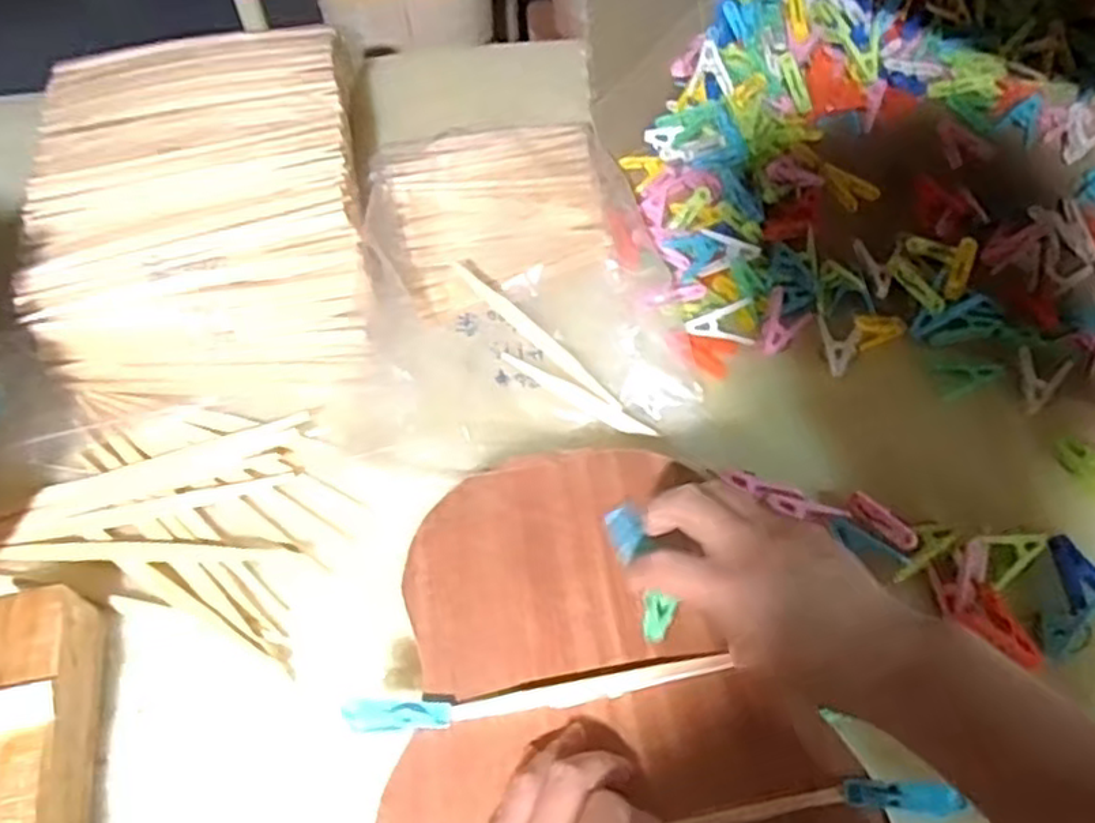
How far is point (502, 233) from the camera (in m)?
0.699
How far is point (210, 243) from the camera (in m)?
0.662
